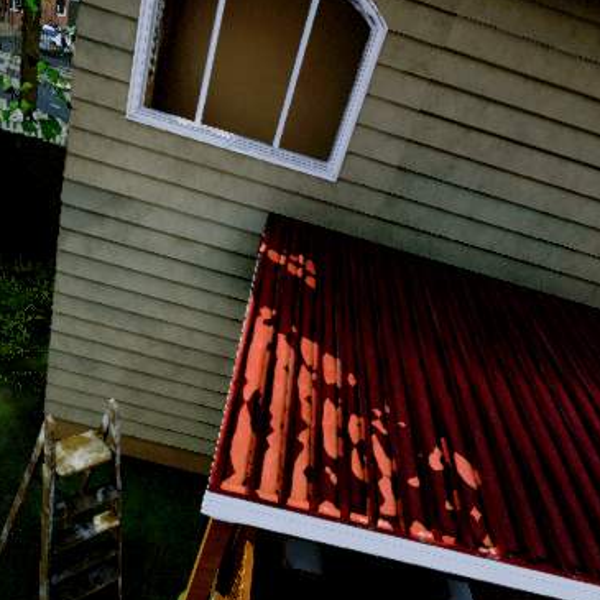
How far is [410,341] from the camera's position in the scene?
4.11 meters

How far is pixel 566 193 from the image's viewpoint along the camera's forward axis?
5.13m

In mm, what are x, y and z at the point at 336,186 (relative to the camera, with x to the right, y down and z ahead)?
(329, -1059, 5091)

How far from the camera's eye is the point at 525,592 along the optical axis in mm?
6169

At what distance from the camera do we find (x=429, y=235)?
5305 millimetres

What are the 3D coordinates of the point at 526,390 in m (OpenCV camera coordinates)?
(1.71, 0.70, 4.04)

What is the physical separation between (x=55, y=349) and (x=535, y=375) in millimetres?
4957

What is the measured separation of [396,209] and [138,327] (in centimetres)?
302

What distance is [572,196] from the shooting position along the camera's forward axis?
5.14m

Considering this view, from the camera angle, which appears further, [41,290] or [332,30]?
[41,290]

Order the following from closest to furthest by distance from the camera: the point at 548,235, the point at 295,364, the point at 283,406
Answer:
the point at 283,406
the point at 295,364
the point at 548,235

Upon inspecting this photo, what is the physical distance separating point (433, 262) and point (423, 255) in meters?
0.12

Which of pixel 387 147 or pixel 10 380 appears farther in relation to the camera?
pixel 10 380

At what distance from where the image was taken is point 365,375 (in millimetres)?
3596

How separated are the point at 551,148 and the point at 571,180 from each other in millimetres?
370

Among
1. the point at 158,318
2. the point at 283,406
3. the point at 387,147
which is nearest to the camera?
the point at 283,406

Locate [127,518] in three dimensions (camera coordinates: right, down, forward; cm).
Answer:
(-198, 251, 577)

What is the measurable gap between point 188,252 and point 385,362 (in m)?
2.56

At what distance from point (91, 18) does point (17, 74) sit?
26290 mm

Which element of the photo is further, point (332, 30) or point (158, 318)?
point (332, 30)

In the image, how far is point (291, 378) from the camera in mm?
3304

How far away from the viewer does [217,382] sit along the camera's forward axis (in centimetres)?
606

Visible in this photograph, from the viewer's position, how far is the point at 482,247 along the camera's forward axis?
5342 millimetres
